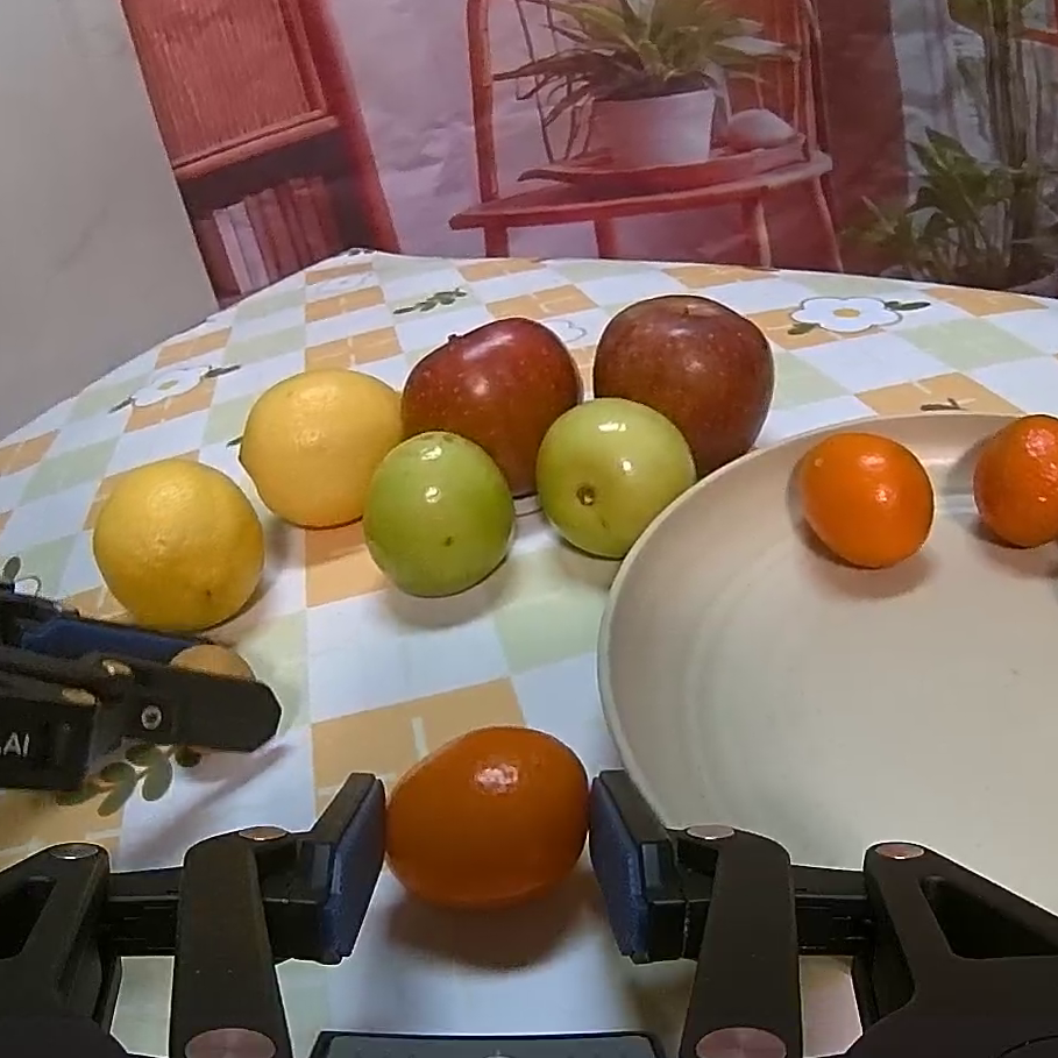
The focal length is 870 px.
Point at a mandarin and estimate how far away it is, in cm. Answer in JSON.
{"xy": [488, 816], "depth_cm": 13.5}
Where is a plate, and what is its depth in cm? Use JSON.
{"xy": [994, 769], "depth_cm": 16.5}
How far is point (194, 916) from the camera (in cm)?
7.7
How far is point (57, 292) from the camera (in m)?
1.137
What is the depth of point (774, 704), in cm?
19.8
